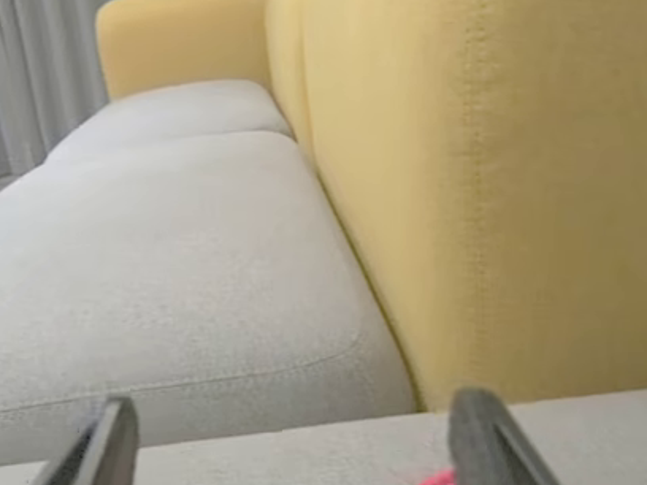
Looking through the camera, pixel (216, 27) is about 278.3 cm away.
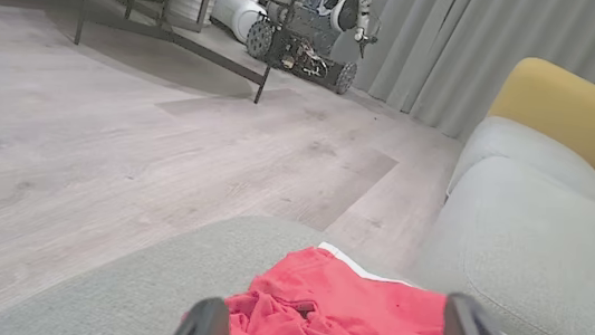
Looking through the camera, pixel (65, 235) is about 101.1 cm away.
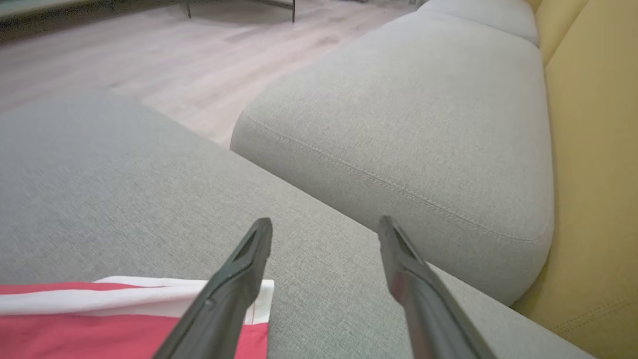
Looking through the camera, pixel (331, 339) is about 18.4 cm away.
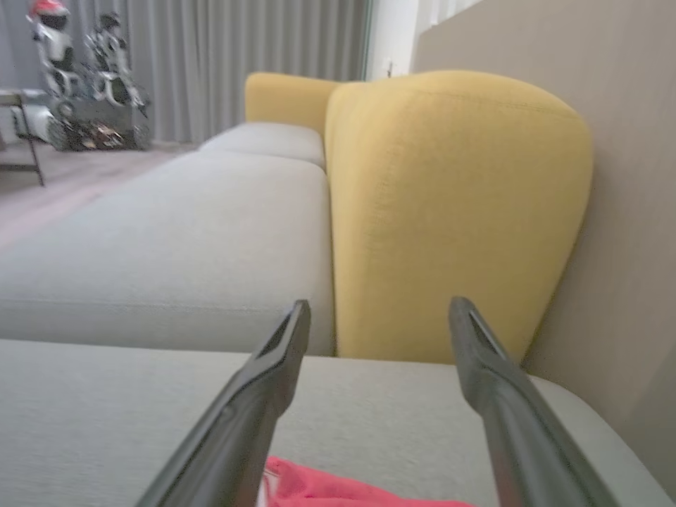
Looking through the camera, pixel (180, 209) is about 77.4 cm away.
